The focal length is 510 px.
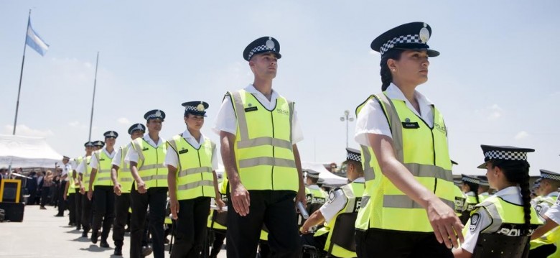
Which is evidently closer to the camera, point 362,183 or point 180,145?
point 362,183

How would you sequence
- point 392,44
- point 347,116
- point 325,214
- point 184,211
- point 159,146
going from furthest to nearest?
point 347,116 → point 159,146 → point 184,211 → point 325,214 → point 392,44

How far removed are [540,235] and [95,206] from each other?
28.9 ft

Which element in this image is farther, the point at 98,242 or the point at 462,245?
the point at 98,242

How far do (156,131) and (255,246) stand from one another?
491 centimetres

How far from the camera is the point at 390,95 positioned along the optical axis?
2979 millimetres

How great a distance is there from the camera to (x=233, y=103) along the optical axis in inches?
173

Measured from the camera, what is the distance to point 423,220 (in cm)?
277

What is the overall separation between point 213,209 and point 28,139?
17949 millimetres

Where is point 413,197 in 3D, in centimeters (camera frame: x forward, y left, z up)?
(229, -60, -31)

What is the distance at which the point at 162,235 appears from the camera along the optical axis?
6.96 meters

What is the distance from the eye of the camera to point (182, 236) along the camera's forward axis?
6215mm

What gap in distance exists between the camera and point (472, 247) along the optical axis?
382 cm

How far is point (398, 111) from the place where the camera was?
9.36 ft

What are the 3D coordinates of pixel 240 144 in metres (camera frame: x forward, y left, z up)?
(4.37, 0.33, -0.14)

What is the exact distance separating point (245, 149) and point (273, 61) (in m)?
0.93

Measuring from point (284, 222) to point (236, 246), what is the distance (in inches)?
17.0

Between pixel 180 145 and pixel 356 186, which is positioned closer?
pixel 356 186

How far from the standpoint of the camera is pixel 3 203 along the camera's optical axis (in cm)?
1495

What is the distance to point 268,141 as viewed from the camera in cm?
436

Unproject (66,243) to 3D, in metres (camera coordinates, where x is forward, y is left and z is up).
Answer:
(10.77, 4.51, -2.41)

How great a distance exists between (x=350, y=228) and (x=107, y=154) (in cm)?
800

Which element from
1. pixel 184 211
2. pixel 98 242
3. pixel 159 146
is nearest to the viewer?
pixel 184 211
